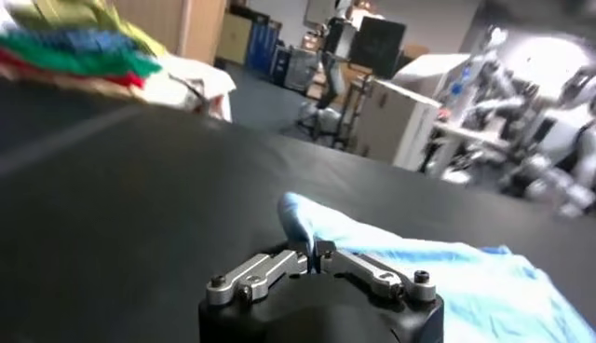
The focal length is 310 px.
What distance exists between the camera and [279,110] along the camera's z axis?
171.06 inches

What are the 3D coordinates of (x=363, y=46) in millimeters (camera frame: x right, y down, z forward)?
(452, -873, 2107)

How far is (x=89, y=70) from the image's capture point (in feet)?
1.69

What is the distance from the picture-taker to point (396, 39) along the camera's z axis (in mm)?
2022

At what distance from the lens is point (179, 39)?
1.87 m

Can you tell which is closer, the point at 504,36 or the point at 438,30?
the point at 504,36

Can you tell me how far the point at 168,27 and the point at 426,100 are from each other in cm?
155.8

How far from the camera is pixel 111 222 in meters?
0.25

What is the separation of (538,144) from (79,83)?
7.408 feet

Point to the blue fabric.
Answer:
(301, 223)

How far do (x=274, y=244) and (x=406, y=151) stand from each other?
1.17 metres

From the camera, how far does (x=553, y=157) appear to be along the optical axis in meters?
1.79

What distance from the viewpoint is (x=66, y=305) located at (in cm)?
18.1

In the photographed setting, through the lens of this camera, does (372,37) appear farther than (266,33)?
No

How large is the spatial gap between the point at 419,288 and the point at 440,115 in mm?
1527

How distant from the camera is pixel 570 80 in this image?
1.71 m

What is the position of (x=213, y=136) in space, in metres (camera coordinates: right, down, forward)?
(-0.134, -0.057, 0.485)

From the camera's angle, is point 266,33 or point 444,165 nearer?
point 444,165
